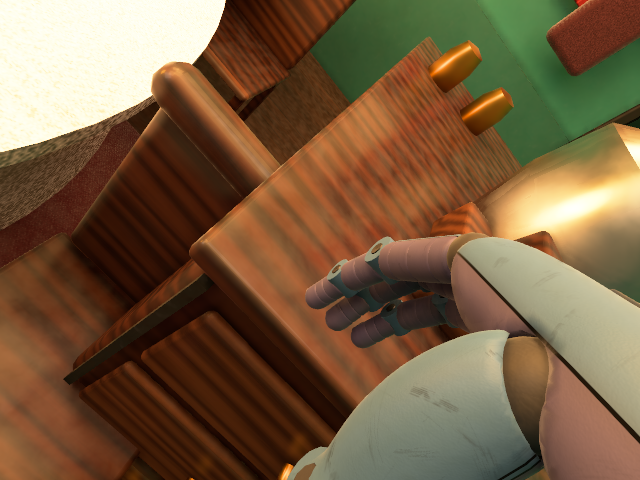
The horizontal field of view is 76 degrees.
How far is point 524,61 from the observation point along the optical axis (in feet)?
8.700

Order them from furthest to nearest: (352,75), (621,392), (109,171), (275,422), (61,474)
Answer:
(352,75), (109,171), (61,474), (275,422), (621,392)

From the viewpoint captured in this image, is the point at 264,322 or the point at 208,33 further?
the point at 208,33

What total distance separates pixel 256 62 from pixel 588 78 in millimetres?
2149

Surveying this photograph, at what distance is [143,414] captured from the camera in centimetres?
70.0

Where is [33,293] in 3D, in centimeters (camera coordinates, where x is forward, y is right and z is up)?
(79.3, -55.0, -10.3)

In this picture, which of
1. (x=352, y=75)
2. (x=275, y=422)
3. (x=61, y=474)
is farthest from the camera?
(x=352, y=75)

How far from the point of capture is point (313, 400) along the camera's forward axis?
522 mm

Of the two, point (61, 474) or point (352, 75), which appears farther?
point (352, 75)

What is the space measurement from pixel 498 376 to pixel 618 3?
288.3 cm

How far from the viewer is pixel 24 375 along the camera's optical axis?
2.394 ft

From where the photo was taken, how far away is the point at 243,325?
0.492 m

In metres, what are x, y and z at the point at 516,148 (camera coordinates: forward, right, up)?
(2.911, 1.386, 0.645)

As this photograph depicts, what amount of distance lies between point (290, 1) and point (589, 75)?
2.015 metres

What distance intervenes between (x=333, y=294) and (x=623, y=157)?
0.631 meters

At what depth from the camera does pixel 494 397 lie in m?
0.076

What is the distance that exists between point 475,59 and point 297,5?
2.674ft

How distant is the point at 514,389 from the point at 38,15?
0.904 meters

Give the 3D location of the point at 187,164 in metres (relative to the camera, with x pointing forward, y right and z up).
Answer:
(0.631, -0.203, 0.115)

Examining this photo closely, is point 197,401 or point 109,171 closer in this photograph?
point 197,401

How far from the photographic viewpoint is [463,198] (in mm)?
987

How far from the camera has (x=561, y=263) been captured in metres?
0.101

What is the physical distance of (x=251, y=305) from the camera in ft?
1.423
